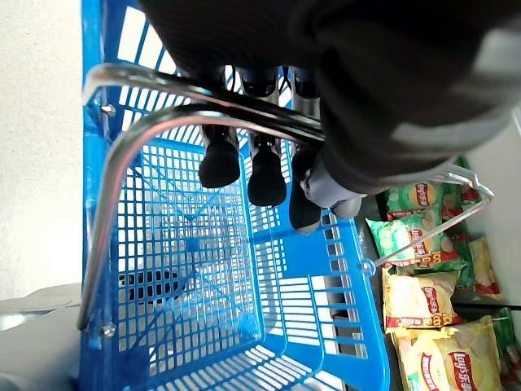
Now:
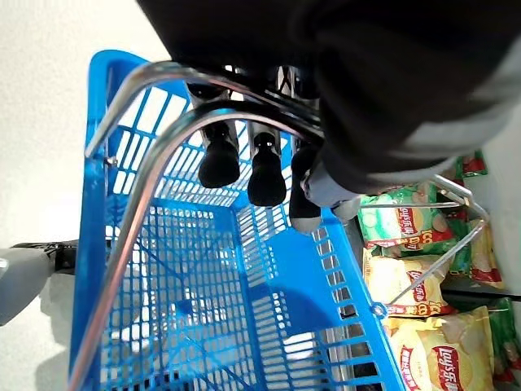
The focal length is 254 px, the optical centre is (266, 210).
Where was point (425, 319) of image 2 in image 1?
[439, 329]
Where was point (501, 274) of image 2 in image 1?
[500, 287]
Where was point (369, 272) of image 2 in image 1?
[389, 289]
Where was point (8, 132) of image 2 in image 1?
[73, 175]
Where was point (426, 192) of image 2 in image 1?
[433, 219]
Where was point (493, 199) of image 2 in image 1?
[489, 223]
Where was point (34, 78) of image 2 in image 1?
hidden
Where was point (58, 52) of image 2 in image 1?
hidden
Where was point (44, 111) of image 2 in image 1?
hidden
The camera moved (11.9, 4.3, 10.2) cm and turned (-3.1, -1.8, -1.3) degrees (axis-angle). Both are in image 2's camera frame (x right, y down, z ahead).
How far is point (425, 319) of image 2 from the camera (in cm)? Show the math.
Match in image 1: (439, 329)
Lens distortion: small
Corrected for the turn = (439, 329) rotated by (3.1, 1.8, 1.3) degrees = (444, 319)
Disparity in x = 444 − 425 = 19 px
Pixels from centre = 444 − 266 = 178 px
Depth = (focal length × move right − pixels from centre × move ahead) / disparity = (254 × 11.9 − 178 × 10.2) / 19 = (3022.6 − 1815.6) / 19 = 1207 / 19 = 63.5 cm
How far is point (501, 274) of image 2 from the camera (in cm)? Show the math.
Match in image 1: (500, 287)
Lens distortion: small
Corrected for the turn = (500, 287) rotated by (3.1, 1.8, 1.3) degrees = (510, 280)
Disparity in x = 510 − 501 = 9 px, too small to triangulate
Depth ≈ 64.4 cm
